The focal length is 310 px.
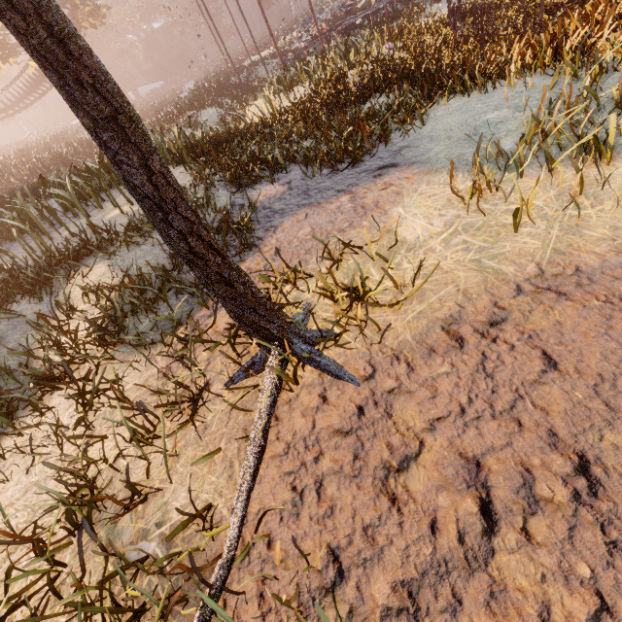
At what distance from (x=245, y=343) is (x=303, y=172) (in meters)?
3.04

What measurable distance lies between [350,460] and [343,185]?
133 inches

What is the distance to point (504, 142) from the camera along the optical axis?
3.23 metres

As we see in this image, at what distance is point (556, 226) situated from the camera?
226cm

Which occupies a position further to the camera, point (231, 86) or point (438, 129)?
point (231, 86)

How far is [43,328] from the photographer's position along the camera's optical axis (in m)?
3.37

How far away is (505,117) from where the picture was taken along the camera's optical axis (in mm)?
3559

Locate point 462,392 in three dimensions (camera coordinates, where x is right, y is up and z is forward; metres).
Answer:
(0.86, -0.46, 1.76)

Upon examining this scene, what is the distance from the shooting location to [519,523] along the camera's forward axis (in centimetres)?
132

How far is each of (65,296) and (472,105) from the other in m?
5.75

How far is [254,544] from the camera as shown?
5.33 feet

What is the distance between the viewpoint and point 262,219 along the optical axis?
4266mm

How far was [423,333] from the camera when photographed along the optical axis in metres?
2.12

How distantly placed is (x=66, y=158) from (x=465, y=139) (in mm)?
25559

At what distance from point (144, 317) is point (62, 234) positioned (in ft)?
17.3

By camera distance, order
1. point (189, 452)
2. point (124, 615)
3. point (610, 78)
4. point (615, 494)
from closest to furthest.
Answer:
point (615, 494) < point (124, 615) < point (189, 452) < point (610, 78)

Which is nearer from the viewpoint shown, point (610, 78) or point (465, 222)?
point (465, 222)

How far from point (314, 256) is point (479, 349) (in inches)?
72.6

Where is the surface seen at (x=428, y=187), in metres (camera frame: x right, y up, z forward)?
(1.23, 1.30, 3.26)

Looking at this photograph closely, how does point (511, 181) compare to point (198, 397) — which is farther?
point (511, 181)

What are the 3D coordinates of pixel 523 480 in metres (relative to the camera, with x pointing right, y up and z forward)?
(0.96, -0.77, 1.40)

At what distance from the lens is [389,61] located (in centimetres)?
984

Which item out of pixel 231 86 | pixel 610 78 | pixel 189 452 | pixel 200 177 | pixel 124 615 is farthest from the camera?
pixel 231 86
